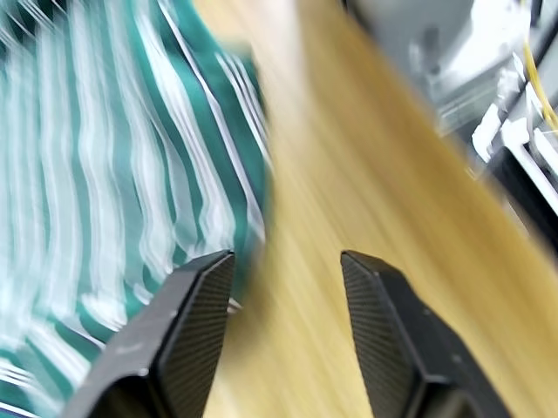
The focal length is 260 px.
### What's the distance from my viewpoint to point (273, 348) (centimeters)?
About 15.7 cm

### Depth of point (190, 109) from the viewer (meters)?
About 0.191 m

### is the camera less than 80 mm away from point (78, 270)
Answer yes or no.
No

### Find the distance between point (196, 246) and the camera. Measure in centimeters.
About 17.3 cm

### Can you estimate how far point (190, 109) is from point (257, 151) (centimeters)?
About 5.9 cm

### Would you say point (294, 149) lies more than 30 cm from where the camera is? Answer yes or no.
No

